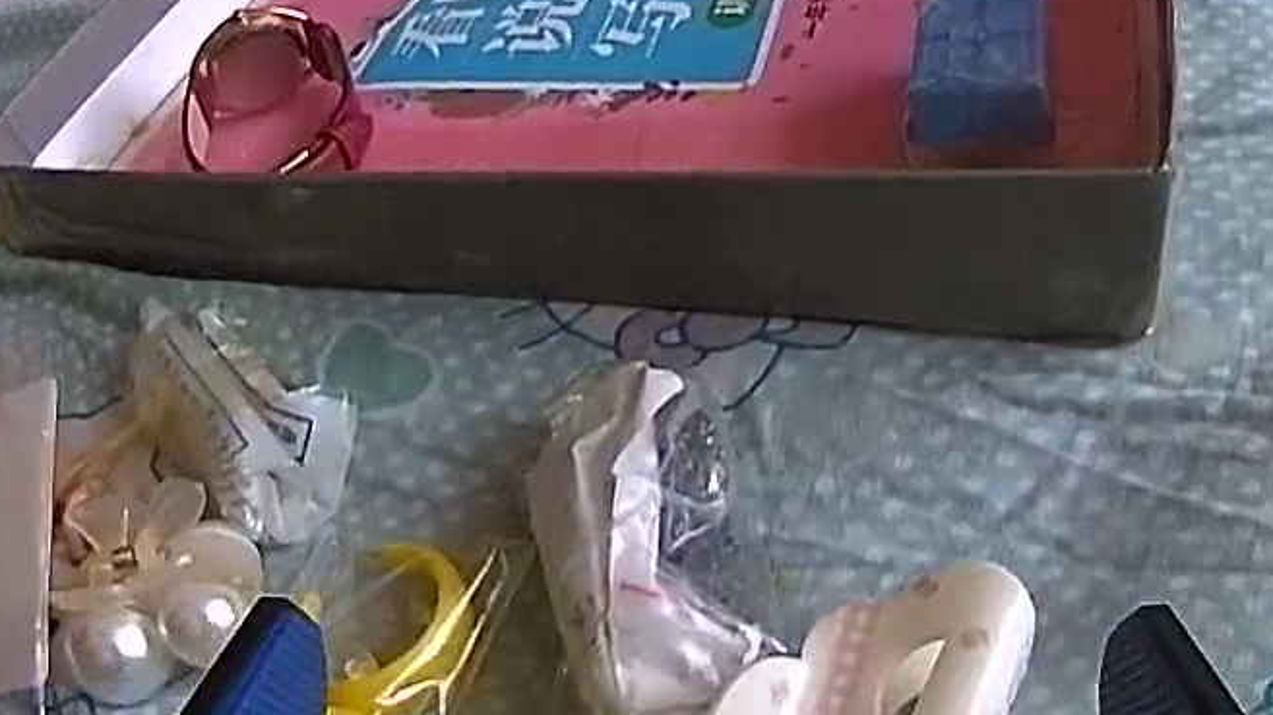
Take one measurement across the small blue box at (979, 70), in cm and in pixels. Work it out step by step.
Physical size ≈ 2.9 cm
Endpoints: (908, 74), (1048, 67)
Size in pixels = √((1048 − 908)² + (74 − 67)²) = 140 px
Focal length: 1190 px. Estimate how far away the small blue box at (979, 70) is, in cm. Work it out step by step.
Depth = focal length × physical size / size in pixels = 1190 × 2.9 / 140 = 24.6 cm
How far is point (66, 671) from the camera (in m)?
0.216
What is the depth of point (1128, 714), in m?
0.103
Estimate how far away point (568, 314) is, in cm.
25.2
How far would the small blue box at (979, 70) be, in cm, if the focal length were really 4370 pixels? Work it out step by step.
Depth = focal length × physical size / size in pixels = 4370 × 2.9 / 140 = 90.5 cm
